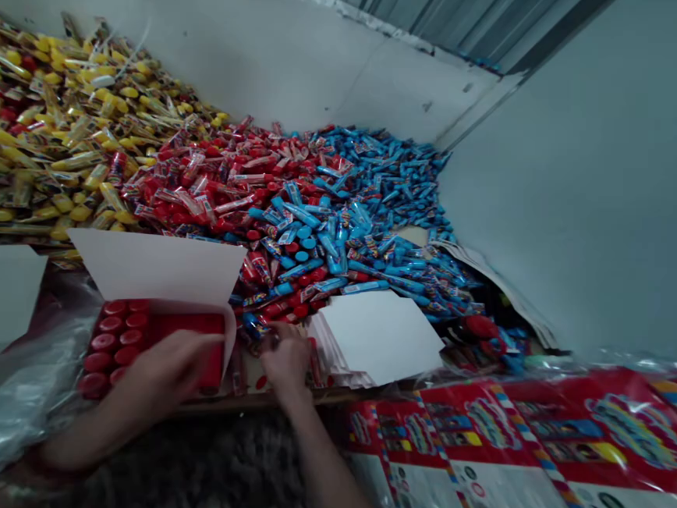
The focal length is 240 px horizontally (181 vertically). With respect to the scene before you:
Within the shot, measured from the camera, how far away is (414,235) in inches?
42.56

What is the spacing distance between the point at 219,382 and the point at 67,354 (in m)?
0.232

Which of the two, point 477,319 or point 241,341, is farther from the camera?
point 477,319

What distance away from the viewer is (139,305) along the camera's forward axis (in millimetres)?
314

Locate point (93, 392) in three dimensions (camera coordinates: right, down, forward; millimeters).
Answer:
(-282, 214, 235)

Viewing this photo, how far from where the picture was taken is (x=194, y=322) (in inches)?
15.15

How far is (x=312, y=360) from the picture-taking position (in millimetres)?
460

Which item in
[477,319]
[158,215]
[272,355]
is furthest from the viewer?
[477,319]

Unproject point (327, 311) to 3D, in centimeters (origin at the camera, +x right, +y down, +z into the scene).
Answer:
(-2.6, 14.8, 48.4)

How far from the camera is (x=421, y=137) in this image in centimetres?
126.1

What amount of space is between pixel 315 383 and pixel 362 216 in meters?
0.534

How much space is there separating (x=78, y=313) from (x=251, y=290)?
0.949ft

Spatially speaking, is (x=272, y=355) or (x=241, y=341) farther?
(x=241, y=341)

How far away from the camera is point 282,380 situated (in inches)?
12.79

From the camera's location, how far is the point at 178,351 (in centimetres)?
20.0

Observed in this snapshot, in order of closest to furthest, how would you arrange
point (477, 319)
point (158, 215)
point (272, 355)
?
point (272, 355) → point (158, 215) → point (477, 319)

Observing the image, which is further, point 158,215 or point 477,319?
point 477,319

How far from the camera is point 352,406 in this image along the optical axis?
0.462 meters

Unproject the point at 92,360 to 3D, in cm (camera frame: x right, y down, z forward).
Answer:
(-30.4, 17.7, 24.9)

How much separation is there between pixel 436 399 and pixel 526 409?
4.14 inches

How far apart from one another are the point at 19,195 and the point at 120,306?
0.363 m

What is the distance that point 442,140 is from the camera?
1.273m

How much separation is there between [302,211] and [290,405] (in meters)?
0.446
